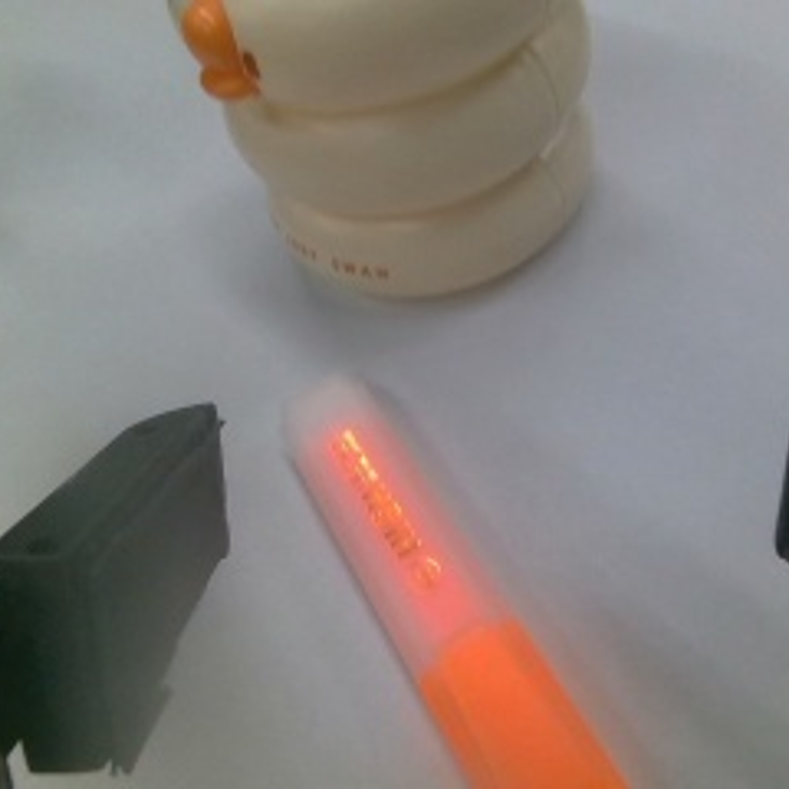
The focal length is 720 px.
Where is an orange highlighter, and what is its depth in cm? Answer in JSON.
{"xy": [511, 721], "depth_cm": 13.2}
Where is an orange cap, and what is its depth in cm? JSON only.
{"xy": [228, 67], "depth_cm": 15.5}
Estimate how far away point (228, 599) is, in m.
0.17
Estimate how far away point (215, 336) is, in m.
0.23
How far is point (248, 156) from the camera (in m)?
0.19
